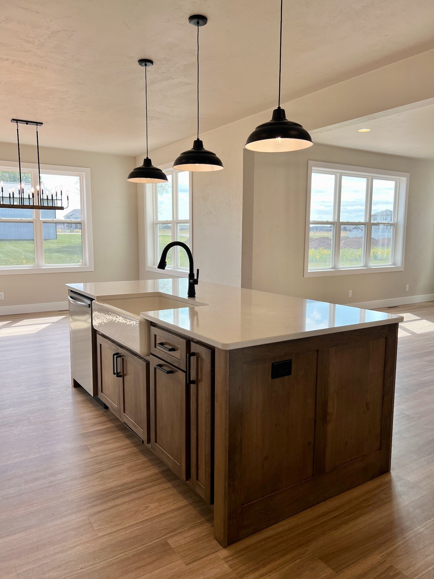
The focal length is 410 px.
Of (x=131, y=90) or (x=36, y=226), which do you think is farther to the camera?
(x=36, y=226)

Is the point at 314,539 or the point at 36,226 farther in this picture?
the point at 36,226

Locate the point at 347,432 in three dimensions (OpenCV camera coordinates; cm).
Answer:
(67, 74, 213)

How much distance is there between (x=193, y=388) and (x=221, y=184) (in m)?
4.09

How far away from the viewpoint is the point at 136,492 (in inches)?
84.7

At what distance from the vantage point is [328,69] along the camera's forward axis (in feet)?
12.1

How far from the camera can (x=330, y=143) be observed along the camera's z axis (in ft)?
20.8

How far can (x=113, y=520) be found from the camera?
193cm

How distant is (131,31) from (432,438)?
357 centimetres

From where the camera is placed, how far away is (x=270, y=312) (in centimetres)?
231

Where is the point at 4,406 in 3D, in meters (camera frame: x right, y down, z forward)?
(-1.66, 0.92, 3.22)

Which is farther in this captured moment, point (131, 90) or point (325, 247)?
point (325, 247)

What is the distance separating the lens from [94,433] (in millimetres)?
2809

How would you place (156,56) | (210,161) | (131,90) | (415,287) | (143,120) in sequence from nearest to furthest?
(210,161) → (156,56) → (131,90) → (143,120) → (415,287)

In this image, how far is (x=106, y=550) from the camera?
1741mm

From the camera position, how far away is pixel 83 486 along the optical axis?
7.22 feet

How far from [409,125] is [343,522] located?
5.09 meters

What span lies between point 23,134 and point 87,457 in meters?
5.34

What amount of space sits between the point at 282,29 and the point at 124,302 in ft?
7.57

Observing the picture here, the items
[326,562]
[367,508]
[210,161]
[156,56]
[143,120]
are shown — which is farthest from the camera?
[143,120]

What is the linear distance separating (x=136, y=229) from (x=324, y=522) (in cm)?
695

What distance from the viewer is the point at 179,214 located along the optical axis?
6918mm

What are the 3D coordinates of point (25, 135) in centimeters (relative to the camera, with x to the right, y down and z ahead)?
(-286, -231, 617)
